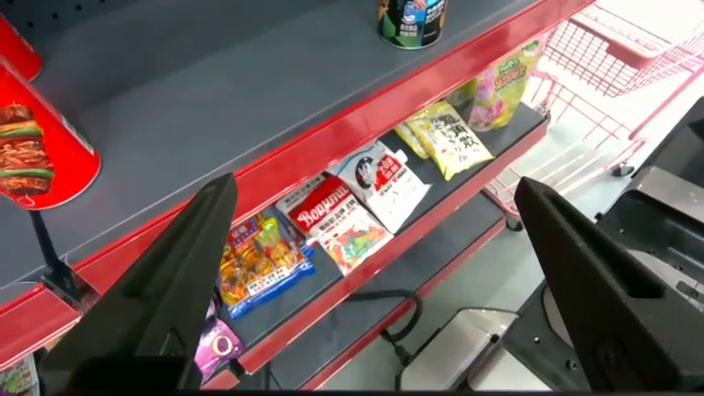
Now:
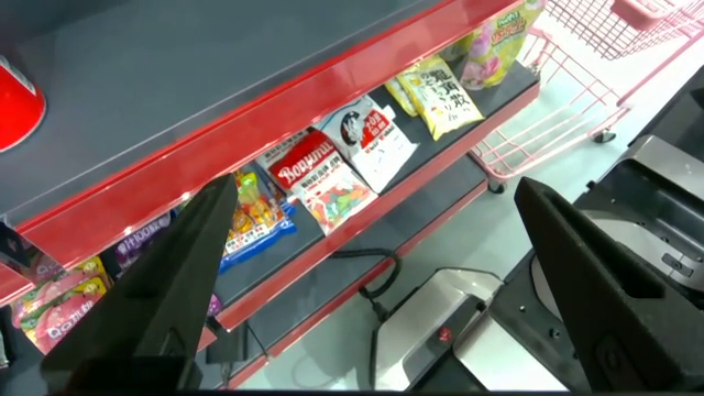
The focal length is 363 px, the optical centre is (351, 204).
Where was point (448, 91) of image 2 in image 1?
[457, 134]
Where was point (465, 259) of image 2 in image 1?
[488, 299]
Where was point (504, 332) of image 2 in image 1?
[518, 363]
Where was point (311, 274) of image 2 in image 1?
[332, 317]
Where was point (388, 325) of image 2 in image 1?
[411, 368]
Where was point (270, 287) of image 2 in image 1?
[290, 329]
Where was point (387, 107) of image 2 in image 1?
[399, 151]
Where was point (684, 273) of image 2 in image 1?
[701, 300]
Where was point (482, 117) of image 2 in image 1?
[492, 156]
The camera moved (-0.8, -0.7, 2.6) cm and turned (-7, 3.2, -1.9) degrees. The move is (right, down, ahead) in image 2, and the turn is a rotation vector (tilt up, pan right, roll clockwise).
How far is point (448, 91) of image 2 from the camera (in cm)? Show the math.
Same point in image 1: (457, 134)
Lens distortion: small
Corrected for the turn = (457, 134) rotated by (7, -3.2, 1.9) degrees = (441, 91)
Disparity in x = 441 - 448 = -7 px, too small to triangulate
Estimated depth ≈ 78.3 cm
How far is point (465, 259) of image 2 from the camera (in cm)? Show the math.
Same point in image 1: (488, 299)
Lens distortion: small
Corrected for the turn = (488, 299) rotated by (7, -3.2, 1.9) degrees = (460, 255)
Disparity in x = 460 - 465 = -5 px, too small to triangulate
Estimated depth ≈ 122.0 cm
